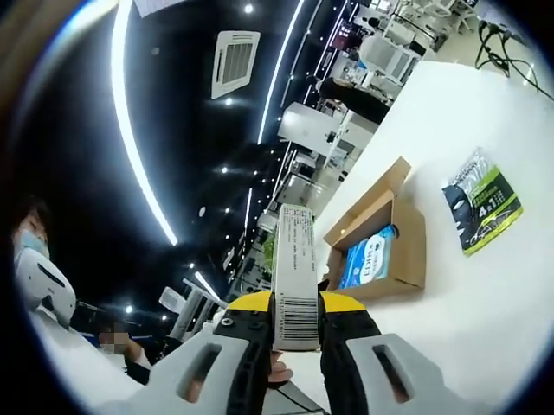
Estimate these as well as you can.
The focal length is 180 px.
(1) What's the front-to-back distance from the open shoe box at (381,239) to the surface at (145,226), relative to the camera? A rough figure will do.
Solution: The front-to-back separation from the open shoe box at (381,239) back to the surface at (145,226) is 6 ft.
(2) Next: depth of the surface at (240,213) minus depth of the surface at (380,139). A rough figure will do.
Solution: The depth gap between the surface at (380,139) and the farther surface at (240,213) is 14 ft.
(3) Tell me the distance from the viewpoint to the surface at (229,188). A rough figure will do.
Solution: From the lens, the surface at (229,188) is about 14 ft away.
